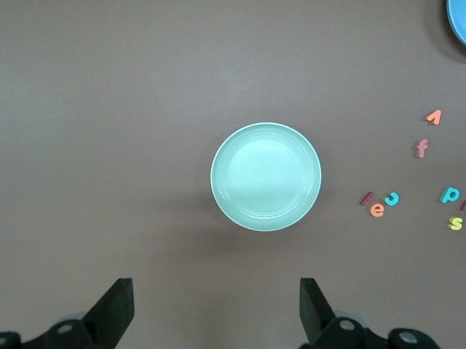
Seen from the wrist camera, the green plate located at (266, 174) sits off the gripper axis vertically, at 4 cm up.
Relative to the gripper, the green plate is on the right.
Only counting the approach direction, the green plate is forward of the fingertip plane by 36 cm.
